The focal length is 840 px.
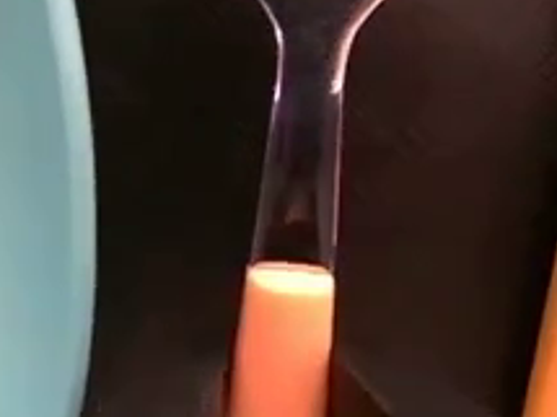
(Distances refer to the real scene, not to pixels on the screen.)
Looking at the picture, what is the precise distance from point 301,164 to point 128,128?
2.8cm

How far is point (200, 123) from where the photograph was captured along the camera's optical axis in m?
0.121

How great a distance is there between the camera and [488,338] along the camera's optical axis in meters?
0.133

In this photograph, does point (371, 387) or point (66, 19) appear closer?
point (371, 387)

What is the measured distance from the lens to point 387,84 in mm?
121

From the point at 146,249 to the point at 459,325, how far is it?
5.0 cm

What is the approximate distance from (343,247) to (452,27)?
1.38 inches

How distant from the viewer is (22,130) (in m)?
0.115

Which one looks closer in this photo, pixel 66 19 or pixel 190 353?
pixel 66 19

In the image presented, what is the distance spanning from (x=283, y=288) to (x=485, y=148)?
41mm

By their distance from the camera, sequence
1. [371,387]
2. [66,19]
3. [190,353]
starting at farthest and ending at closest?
[190,353]
[66,19]
[371,387]

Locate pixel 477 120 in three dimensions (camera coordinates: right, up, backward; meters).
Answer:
(0.028, 0.013, -0.123)

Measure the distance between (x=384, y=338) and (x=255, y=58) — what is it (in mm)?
48

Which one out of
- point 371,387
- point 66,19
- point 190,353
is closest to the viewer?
point 371,387

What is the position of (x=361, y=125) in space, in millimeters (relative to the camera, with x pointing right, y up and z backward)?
(12, 12, -123)

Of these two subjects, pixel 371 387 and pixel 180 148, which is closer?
pixel 371 387

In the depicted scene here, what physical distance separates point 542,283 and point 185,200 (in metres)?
0.055

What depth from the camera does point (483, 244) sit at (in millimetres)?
129

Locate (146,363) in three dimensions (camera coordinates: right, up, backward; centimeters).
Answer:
(-2.1, -2.5, -13.2)

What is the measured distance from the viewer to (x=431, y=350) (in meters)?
0.134

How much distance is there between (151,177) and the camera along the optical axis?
12.3 cm

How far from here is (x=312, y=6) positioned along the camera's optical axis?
10.5 centimetres

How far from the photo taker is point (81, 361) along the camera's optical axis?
4.76 inches
